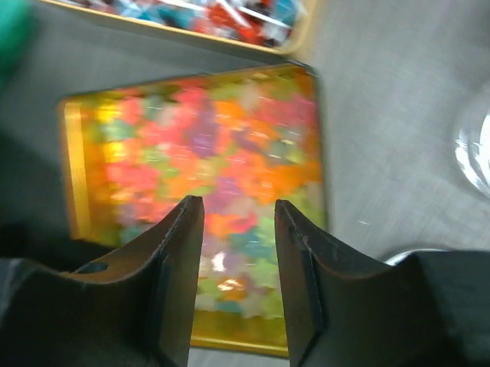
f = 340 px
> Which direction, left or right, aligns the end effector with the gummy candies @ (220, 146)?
Left.
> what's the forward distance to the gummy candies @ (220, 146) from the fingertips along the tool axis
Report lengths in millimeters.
78 mm.
